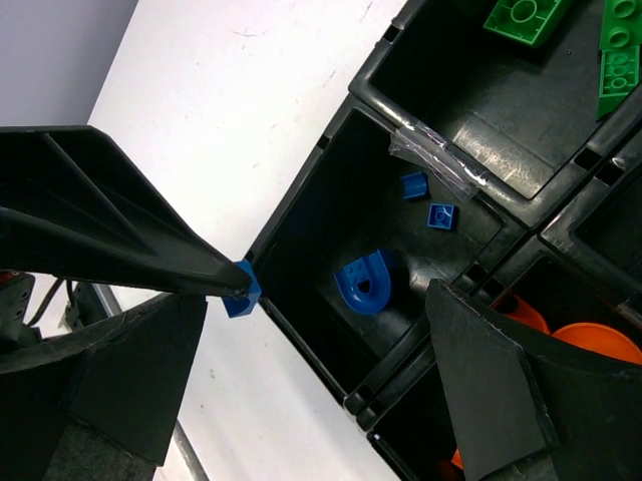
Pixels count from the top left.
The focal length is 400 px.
Which way should I push the tiny blue brick seen at (x=251, y=292) to get it farther from the blue arch seen at (x=366, y=282): right or left, from the camera's view? Answer: Left
Would the tiny blue brick seen at (x=251, y=292) need a longer hook than the blue arch seen at (x=366, y=282) to pull it in to the camera? Answer: No
Sweeping your eyes right to left across the picture, which one do you see second, the tiny blue brick seen at (x=251, y=292) or the blue arch seen at (x=366, y=282)? Answer: The tiny blue brick
If pixel size alone were used to judge real size, would that method overestimate or underestimate the blue arch seen at (x=366, y=282) relative to the tiny blue brick seen at (x=251, y=292)? Answer: Underestimate
